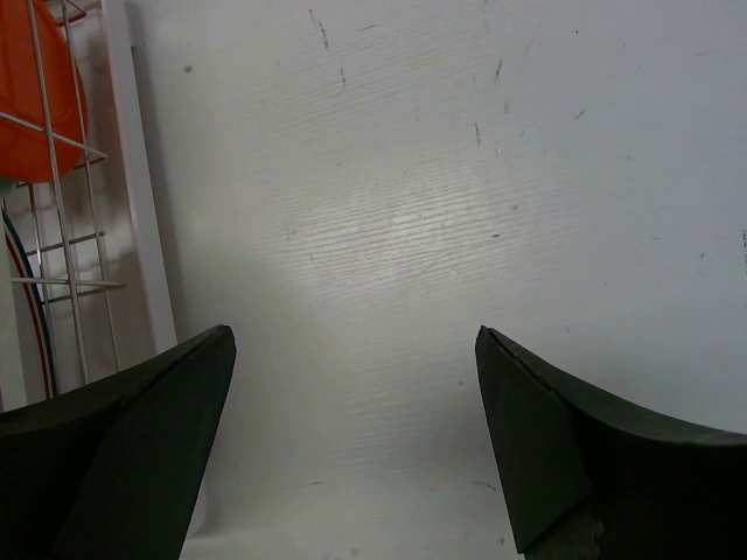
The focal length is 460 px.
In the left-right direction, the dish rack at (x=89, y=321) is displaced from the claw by 0.22 m to the left.
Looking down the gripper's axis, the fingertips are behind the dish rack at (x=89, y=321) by 0.12 m.
